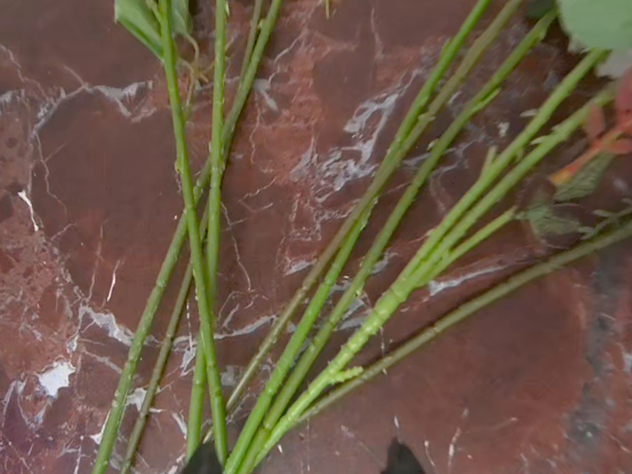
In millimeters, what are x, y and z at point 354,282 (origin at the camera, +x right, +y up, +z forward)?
(16, -18, 213)

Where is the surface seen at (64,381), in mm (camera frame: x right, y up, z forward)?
(-132, -70, 249)

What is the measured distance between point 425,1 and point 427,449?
0.197 m

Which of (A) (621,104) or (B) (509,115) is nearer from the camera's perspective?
(A) (621,104)

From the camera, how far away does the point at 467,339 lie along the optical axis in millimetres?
211

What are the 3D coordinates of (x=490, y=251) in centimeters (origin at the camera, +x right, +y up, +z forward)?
(7.6, -0.5, 21.3)

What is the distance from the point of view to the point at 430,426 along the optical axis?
0.209 m

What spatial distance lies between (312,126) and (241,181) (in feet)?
0.148

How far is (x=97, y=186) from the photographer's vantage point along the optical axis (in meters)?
0.261

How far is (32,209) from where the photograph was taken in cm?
26.8

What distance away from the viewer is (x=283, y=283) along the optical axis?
0.758 ft

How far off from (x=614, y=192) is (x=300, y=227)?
138 mm

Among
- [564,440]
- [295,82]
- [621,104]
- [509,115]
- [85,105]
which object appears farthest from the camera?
[85,105]

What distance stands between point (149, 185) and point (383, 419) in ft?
0.531

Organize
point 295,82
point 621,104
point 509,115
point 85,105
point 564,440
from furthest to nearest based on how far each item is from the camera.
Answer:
point 85,105, point 295,82, point 509,115, point 564,440, point 621,104

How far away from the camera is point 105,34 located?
275mm

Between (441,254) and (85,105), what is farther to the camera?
(85,105)

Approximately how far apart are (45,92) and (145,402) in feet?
0.606

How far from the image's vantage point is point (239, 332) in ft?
0.763

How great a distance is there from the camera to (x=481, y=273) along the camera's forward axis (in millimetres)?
213

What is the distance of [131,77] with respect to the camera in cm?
26.7

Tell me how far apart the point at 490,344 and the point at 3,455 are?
0.250m

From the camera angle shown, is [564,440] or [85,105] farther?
[85,105]
